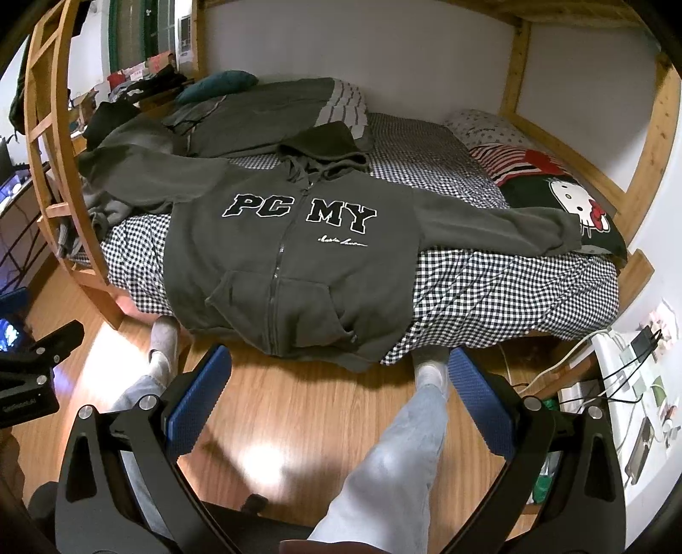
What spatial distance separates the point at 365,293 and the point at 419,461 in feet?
1.057

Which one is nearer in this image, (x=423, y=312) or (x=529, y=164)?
(x=423, y=312)

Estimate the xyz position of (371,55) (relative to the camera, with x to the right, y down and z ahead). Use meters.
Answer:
(0.177, -1.263, 1.092)

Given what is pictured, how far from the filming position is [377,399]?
2.584ft

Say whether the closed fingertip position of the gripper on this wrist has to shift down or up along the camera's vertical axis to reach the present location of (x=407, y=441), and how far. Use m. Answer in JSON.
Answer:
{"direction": "down", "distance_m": 0.220}

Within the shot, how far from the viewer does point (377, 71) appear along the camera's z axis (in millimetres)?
1164

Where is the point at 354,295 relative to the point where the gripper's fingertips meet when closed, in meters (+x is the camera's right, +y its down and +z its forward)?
(0.026, -0.002, 0.379)

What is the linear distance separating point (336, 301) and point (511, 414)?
0.447m

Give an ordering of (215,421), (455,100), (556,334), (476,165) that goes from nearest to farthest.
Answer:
1. (556,334)
2. (215,421)
3. (476,165)
4. (455,100)

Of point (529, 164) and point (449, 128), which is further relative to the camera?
point (449, 128)

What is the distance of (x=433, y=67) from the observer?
1.088 m

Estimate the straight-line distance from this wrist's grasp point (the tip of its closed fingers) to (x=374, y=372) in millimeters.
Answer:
790

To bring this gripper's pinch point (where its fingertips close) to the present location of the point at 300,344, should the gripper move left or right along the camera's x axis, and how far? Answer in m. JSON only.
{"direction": "left", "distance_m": 0.092}

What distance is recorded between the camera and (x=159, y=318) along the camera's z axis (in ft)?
2.559

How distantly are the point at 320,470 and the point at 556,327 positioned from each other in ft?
2.523

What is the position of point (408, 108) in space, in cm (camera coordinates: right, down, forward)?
(41.2, -101.5, 131.0)

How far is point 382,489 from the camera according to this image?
0.259 meters

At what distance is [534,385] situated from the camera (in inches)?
30.01

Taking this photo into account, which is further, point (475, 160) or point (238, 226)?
point (475, 160)

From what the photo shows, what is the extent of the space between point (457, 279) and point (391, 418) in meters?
0.506

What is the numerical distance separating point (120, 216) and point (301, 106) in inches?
34.18

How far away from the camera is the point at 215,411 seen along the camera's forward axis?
0.719m

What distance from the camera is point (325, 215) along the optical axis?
23.23 inches

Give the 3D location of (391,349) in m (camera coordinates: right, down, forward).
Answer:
(0.116, 0.163, 0.579)

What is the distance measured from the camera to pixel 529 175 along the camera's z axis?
27.16 inches

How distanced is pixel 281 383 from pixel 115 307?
851 millimetres

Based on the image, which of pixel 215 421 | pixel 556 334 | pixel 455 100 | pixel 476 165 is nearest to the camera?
pixel 556 334
